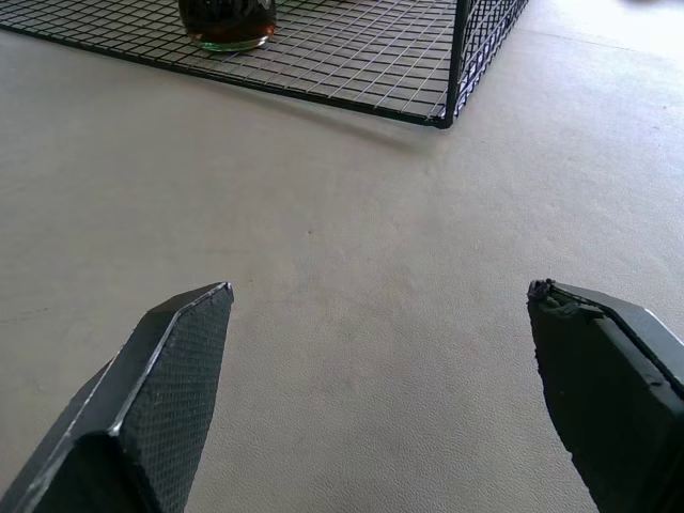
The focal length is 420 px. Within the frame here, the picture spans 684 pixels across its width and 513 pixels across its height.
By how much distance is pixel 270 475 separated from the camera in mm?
105

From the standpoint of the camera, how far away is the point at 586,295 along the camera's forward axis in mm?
82

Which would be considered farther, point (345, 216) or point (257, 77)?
point (257, 77)

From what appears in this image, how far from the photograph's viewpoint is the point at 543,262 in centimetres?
14.9

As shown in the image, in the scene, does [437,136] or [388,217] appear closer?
[388,217]

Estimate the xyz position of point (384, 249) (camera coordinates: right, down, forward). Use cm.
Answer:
(1.8, -0.2, 15.6)

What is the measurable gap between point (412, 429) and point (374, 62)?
0.224 metres

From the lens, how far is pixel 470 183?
0.595 ft

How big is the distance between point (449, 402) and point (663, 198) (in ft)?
0.439

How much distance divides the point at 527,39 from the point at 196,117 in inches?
9.15

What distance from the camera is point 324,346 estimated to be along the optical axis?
0.426ft

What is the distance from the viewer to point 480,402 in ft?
0.380

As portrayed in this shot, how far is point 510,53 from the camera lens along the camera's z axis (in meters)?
0.275

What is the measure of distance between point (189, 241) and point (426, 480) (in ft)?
0.379

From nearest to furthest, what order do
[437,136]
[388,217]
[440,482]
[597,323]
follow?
[597,323]
[440,482]
[388,217]
[437,136]

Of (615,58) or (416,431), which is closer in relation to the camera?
(416,431)

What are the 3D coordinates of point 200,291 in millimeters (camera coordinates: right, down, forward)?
(-29, 8, 90)

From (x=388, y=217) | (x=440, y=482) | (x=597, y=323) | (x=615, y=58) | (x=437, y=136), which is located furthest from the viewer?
(x=615, y=58)

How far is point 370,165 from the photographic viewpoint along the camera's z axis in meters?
0.193

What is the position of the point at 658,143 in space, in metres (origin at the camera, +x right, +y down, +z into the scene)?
(0.155, -0.054, 0.200)

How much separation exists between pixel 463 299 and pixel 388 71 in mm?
169

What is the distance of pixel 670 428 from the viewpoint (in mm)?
58

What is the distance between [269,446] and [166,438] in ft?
0.171
